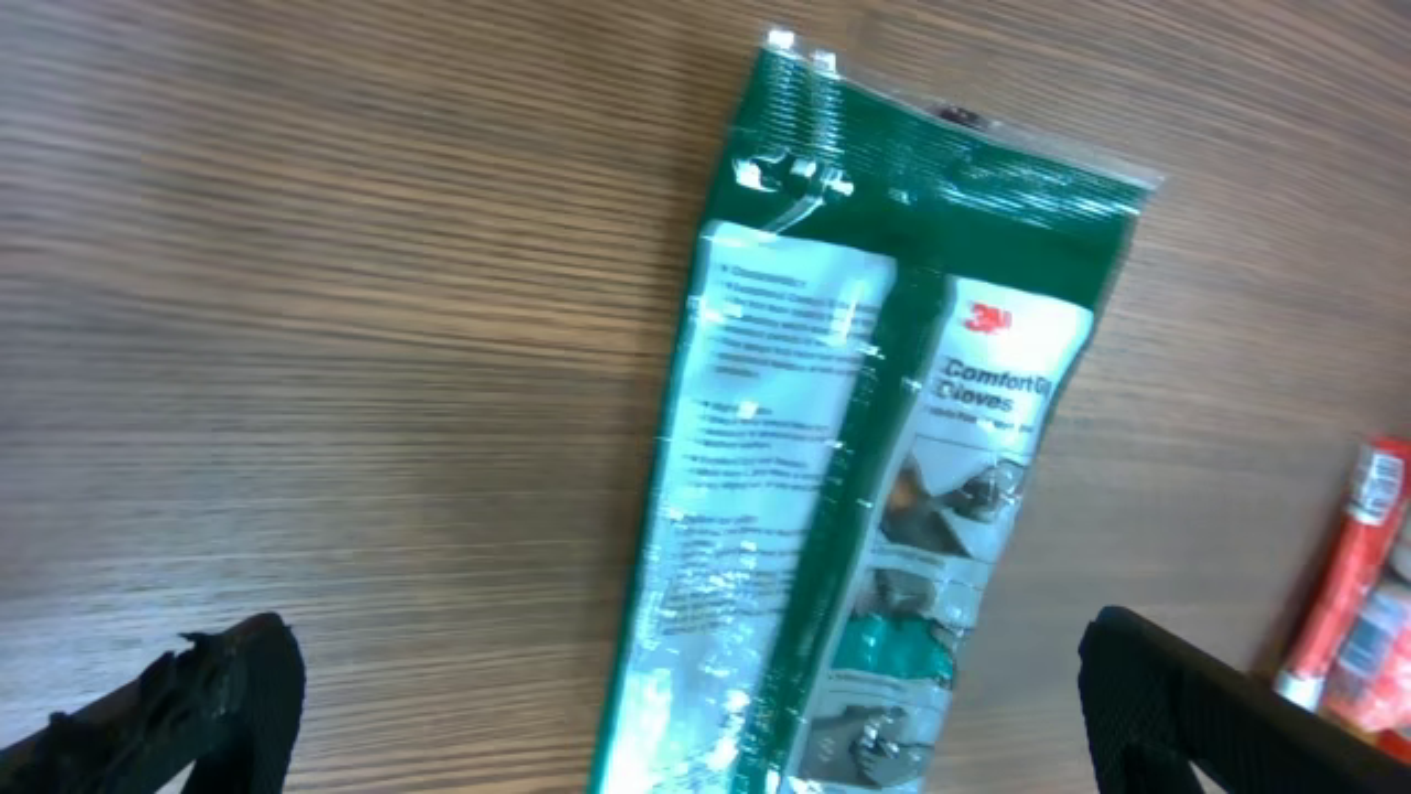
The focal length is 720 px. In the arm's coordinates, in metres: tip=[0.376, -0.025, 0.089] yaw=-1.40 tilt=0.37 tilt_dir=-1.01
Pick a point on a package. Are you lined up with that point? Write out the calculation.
Package: pixel (913, 241)
Where the gripper would land: (572, 409)
Error right in the picture ≈ 0.091 m
Error up in the picture ≈ 0.042 m
Picture right, in the arm's axes = (cos(yaw), sin(yaw)) = (cos(-1.40), sin(-1.40)) = (0.170, -0.985)
Picture up, in the arm's axes = (-sin(yaw), cos(yaw)) = (0.985, 0.170)
Move = error right * picture right + error up * picture up = 0.091 * (0.170, -0.985) + 0.042 * (0.985, 0.170) = (0.057, -0.082) m
Target = tip + move = (0.376, -0.025) + (0.057, -0.082) = (0.433, -0.107) m
Length of the move = sqrt(0.057^2 + (-0.082)^2) = 0.100 m
Lined up (within 0.02 m)? 0.100 >= 0.02, so no
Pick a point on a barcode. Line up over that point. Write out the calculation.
Barcode: pixel (1374, 514)
Where the gripper would land: (572, 409)
Error right in the picture ≈ 0.369 m
Error up in the picture ≈ -0.091 m
Picture right, in the arm's axes = (cos(yaw), sin(yaw)) = (cos(-1.40), sin(-1.40)) = (0.170, -0.985)
Picture up, in the arm's axes = (-sin(yaw), cos(yaw)) = (0.985, 0.170)
Move = error right * picture right + error up * picture up = 0.369 * (0.170, -0.985) + (-0.091) * (0.985, 0.170) = (-0.027, -0.379) m
Target = tip + move = (0.376, -0.025) + (-0.027, -0.379) = (0.349, -0.404) m
Length of the move = sqrt((-0.027)^2 + (-0.379)^2) = 0.380 m
Lined up before moving (within 0.02 m)? 0.380 >= 0.02, so no
